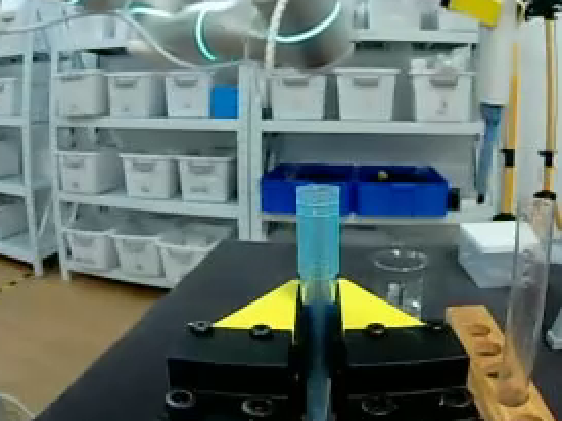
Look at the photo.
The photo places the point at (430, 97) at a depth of 6 feet.
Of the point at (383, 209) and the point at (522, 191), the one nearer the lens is the point at (383, 209).
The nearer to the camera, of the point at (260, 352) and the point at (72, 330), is the point at (260, 352).
